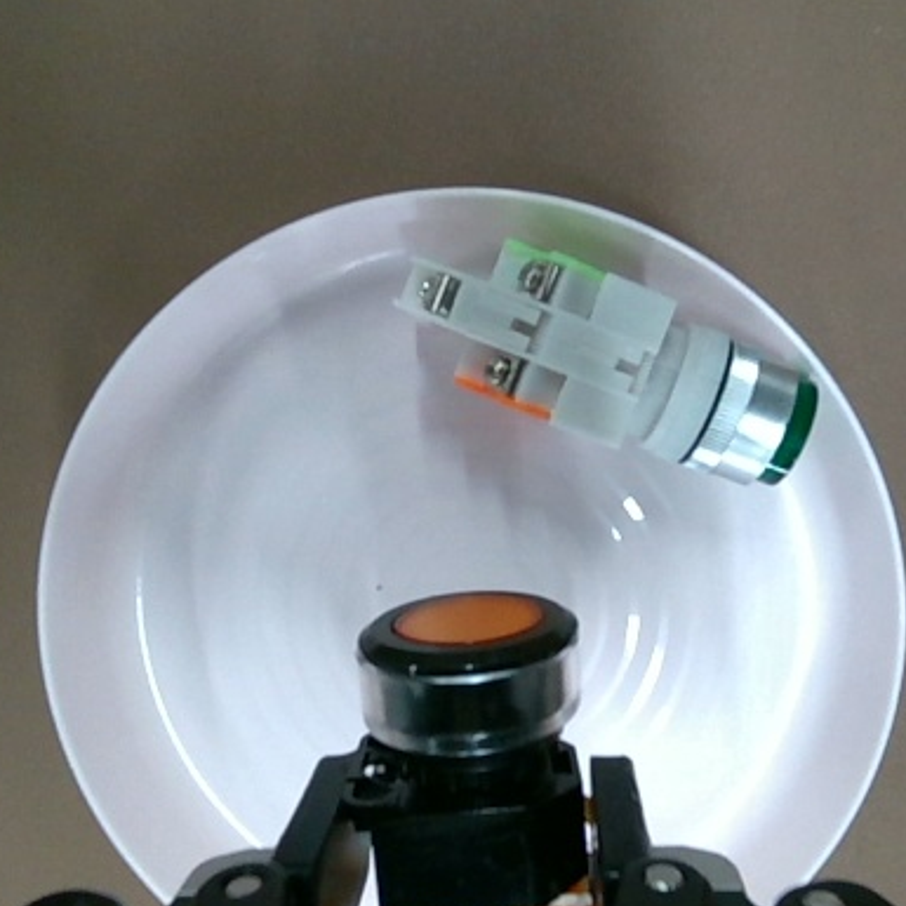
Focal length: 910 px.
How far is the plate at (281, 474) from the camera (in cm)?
19.2
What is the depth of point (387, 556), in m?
0.21
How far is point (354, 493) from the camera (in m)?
0.20
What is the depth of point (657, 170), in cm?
19.7
